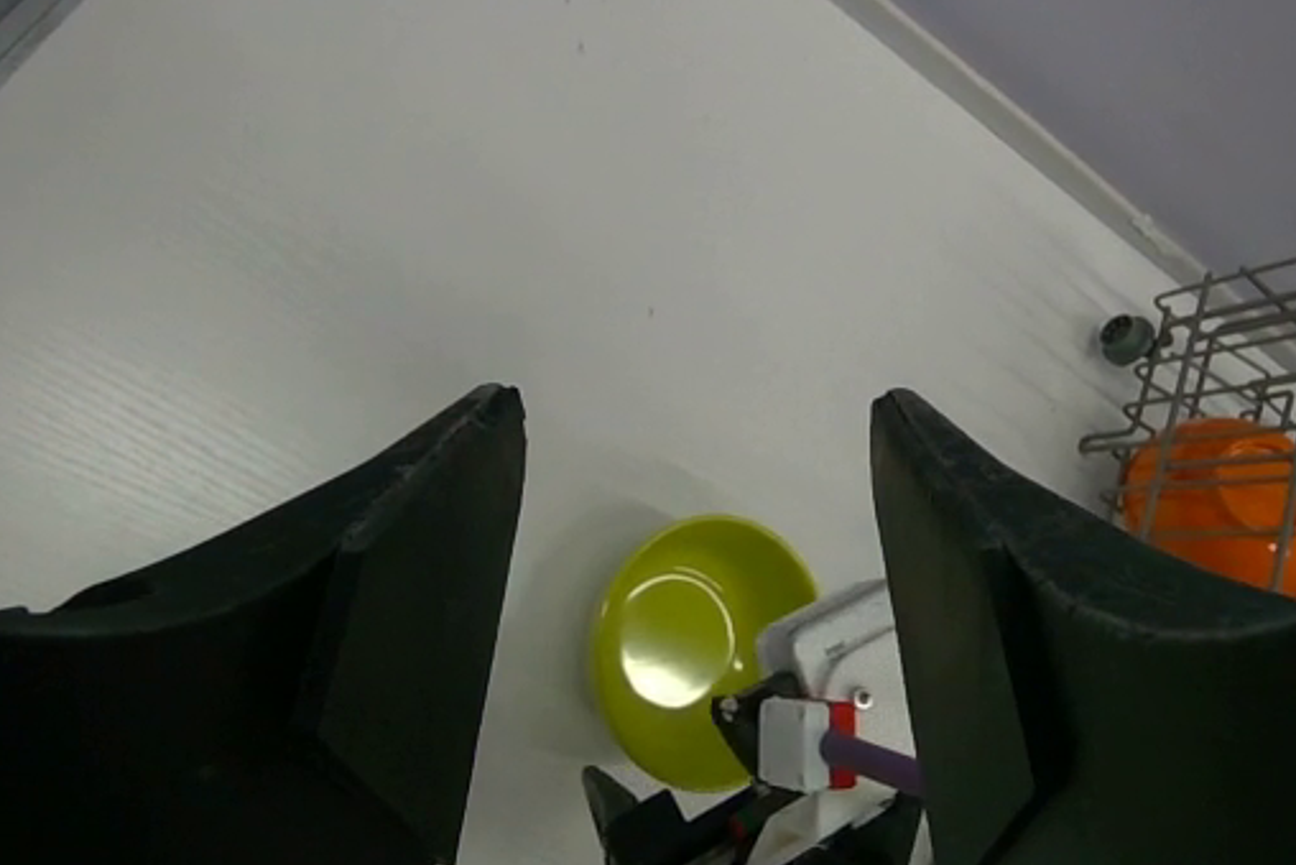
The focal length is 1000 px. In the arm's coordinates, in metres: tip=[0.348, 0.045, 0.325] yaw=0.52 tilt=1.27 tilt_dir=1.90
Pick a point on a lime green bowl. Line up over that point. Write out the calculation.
Lime green bowl: at (690, 606)
Going straight down, the gripper lands at: (346, 546)
Gap right in the picture: about 0.154 m
Gap up in the picture: about -0.023 m
Picture right, in the arm's axes = (cos(yaw), sin(yaw)) = (cos(0.52), sin(0.52)) = (0.868, 0.497)
Picture up, in the arm's axes = (-sin(yaw), cos(yaw)) = (-0.497, 0.868)
Move = gap right * picture right + gap up * picture up = 0.154 * (0.868, 0.497) + (-0.023) * (-0.497, 0.868) = (0.145, 0.057) m
Goal = tip + move = (0.348, 0.045) + (0.145, 0.057) = (0.493, 0.102) m
Length of the move = sqrt(0.145^2 + 0.057^2) = 0.156 m
Lined up before the move (within 0.02 m)? 0.156 >= 0.02, so no
